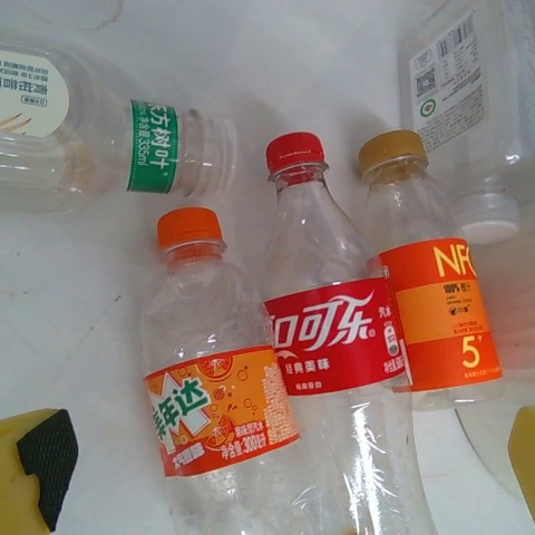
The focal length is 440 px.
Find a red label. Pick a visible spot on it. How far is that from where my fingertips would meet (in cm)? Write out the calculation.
Where the fingertips would meet: pixel (291, 429), depth: about 9.4 cm
Red label: pixel (336, 339), depth: about 18.9 cm
Ahead = object depth - fingertip depth = 18.9 - 9.4 = 9.5 cm
Right of the fingertips: about 2.1 cm
Down from the fingertips: about -0.4 cm
Distance = sqrt(ahead^2 + right^2 + down^2) = sqrt(9.5^2 + 2.1^2 + (-0.4)^2) = 9.7 cm
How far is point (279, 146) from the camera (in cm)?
21.9
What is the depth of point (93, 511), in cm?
18.3
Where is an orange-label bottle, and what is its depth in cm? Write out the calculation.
Location: (433, 273)
Edge pixels: (423, 242), (458, 386)
Span in the image = sqrt((458 - 423)^2 + (386 - 242)^2) = 148 px
Physical span: about 7.4 cm
Depth = focal length * physical span / span in the image = 440 * 7.4 / 148 = 22.0 cm
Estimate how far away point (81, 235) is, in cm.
20.5
